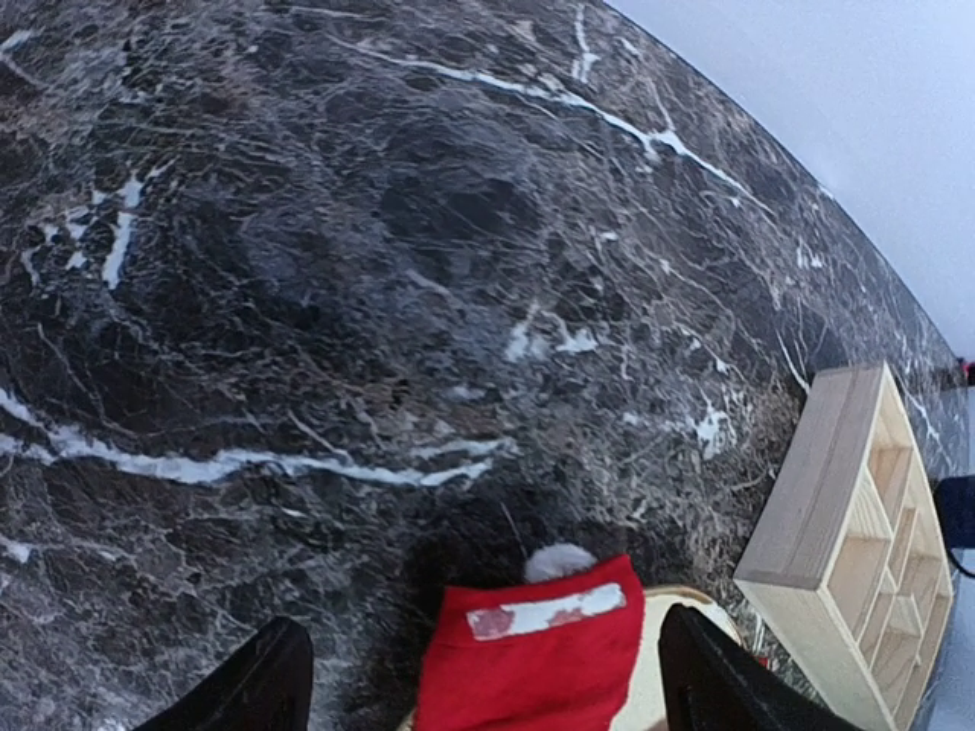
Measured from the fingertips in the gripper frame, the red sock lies two centimetres to the right, six centimetres down and four centimetres forward.
